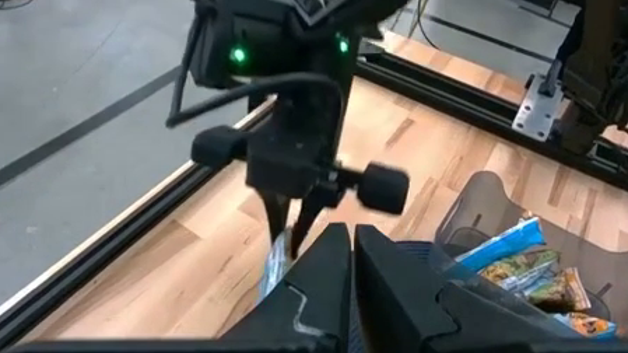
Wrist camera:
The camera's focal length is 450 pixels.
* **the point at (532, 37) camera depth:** 2.79 meters
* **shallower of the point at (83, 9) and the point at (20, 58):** the point at (20, 58)
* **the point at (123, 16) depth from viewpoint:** 2.43 meters
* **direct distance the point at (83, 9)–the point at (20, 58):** 0.52 meters
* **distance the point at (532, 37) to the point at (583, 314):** 2.77 meters
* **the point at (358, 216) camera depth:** 0.53 meters
